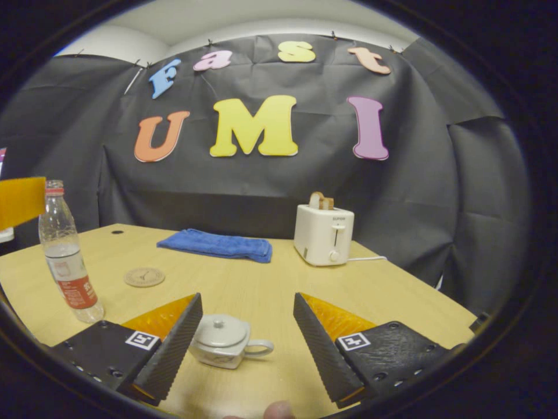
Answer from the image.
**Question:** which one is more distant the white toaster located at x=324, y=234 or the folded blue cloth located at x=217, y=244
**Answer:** the folded blue cloth

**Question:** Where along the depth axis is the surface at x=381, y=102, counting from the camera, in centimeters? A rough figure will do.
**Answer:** 56 cm

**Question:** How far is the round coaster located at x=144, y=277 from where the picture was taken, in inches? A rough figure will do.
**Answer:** 11 in

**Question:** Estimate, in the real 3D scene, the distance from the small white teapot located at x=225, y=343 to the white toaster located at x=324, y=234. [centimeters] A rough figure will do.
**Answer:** 38 cm

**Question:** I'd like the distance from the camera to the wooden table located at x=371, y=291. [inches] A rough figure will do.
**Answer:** 13 in

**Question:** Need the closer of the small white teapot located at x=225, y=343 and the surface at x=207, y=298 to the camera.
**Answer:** the small white teapot located at x=225, y=343

